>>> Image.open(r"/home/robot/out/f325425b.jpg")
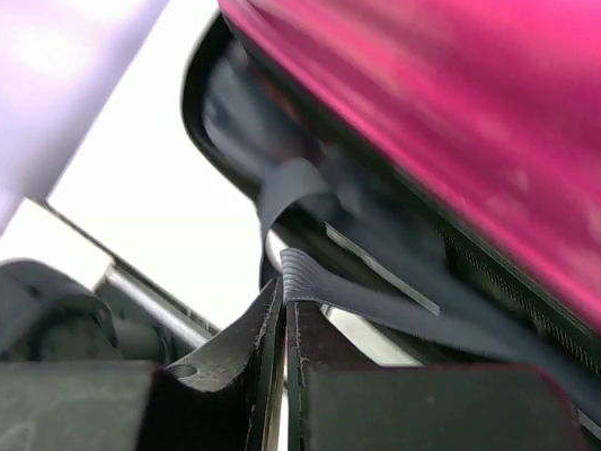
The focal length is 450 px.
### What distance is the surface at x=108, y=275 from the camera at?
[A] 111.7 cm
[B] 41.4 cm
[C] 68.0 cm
B

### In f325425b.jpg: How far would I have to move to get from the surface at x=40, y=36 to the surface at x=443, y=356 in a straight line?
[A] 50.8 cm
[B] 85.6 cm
A

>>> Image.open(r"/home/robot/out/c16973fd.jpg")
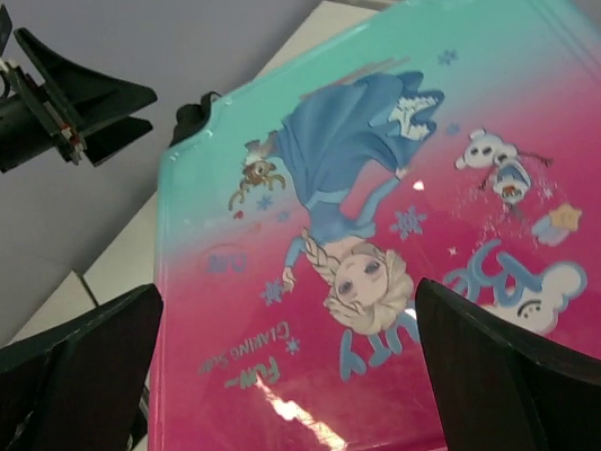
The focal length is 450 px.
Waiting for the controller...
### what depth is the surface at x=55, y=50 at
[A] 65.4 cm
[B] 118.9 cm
A

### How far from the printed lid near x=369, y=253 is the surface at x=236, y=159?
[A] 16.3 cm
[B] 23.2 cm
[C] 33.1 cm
A

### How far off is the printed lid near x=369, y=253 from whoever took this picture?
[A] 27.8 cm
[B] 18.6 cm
A

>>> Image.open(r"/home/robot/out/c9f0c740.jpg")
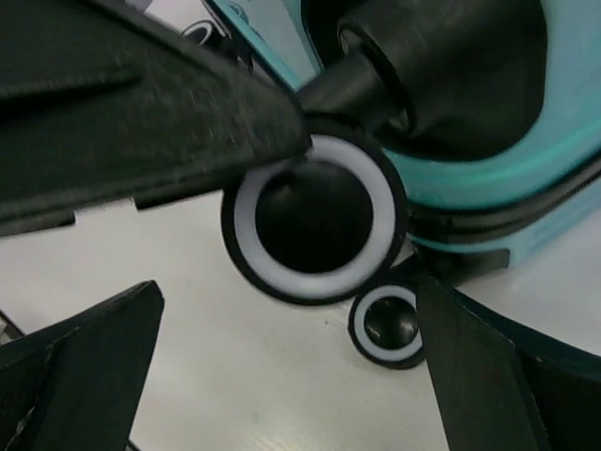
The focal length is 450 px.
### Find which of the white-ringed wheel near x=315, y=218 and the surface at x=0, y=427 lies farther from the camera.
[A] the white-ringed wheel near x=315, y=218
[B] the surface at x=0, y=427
A

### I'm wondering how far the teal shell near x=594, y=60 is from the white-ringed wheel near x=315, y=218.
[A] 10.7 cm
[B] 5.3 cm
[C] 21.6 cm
A

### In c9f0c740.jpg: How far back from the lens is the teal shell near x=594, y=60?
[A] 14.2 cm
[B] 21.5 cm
A

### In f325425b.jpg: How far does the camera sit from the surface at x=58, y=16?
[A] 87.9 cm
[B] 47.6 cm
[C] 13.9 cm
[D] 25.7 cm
B

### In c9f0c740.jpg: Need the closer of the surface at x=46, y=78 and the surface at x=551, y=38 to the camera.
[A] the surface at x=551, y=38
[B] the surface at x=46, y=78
B

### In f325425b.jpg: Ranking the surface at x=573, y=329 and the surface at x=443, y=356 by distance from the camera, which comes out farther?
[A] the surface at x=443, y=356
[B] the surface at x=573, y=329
A

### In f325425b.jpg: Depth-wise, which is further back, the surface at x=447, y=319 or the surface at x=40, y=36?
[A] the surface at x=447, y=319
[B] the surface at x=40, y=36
B

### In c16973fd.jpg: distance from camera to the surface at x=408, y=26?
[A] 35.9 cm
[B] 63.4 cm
A

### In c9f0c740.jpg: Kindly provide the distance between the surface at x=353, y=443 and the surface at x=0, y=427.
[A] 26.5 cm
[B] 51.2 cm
A

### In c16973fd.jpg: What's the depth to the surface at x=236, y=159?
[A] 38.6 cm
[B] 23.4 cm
A

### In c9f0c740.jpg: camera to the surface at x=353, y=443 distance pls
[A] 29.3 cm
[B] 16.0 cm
A

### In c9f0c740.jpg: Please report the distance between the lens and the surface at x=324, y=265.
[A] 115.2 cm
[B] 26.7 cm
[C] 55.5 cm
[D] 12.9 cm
D

